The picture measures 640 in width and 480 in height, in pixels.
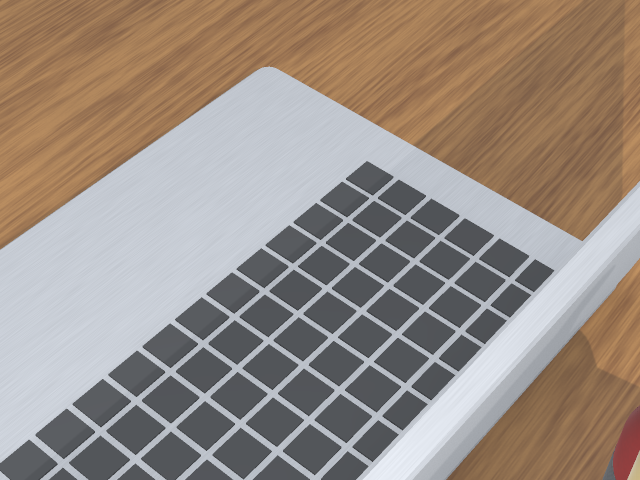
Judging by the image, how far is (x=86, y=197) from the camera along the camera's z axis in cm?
54.3

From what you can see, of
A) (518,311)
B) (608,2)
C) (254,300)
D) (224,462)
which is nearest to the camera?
(518,311)

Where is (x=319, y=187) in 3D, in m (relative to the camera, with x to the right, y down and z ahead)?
(0.000, -0.025, 0.553)

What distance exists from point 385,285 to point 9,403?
0.538ft

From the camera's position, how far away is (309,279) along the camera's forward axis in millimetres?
514

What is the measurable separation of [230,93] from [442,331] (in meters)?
0.179

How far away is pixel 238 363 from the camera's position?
48.1 cm

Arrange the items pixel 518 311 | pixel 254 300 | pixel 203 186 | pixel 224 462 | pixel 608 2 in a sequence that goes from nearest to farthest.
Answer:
pixel 518 311 < pixel 224 462 < pixel 254 300 < pixel 203 186 < pixel 608 2

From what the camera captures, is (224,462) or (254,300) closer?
(224,462)

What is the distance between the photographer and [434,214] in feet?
1.779

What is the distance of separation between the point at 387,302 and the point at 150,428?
0.379 ft

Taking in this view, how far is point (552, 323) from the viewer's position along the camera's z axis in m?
0.262

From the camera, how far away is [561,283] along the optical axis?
268 mm

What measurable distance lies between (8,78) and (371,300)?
0.791ft

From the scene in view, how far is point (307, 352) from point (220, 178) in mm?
110

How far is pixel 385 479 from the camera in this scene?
232 mm

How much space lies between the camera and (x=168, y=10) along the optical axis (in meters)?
0.662

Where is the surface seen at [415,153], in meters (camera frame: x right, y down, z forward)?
(0.046, -0.042, 0.572)

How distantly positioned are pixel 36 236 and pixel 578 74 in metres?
0.301

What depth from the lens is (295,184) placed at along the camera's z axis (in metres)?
0.554

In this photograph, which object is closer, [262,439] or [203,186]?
[262,439]

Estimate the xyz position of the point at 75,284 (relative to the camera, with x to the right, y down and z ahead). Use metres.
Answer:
(-0.105, 0.019, 0.507)
